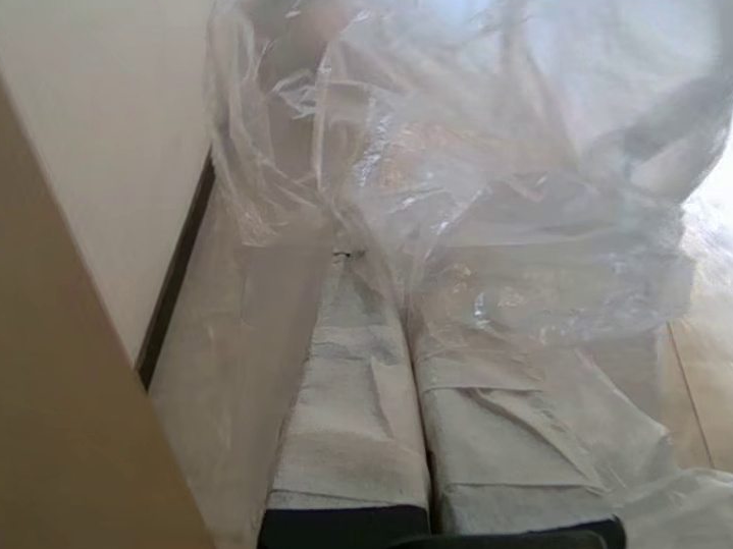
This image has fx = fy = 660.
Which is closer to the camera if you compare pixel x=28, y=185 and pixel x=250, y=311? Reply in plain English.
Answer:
Between pixel x=250, y=311 and pixel x=28, y=185, the nearer to the camera turns out to be pixel x=28, y=185.
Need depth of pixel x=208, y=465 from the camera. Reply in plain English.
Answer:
The camera is separated from pixel x=208, y=465 by 0.866 meters.
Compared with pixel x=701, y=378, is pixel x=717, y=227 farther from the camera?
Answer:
yes
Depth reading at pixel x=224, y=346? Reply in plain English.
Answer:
The distance between the lens and pixel x=224, y=346 is 0.990 meters.
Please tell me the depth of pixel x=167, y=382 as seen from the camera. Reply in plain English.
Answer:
Seen from the camera, pixel x=167, y=382 lies at a depth of 0.949 meters.
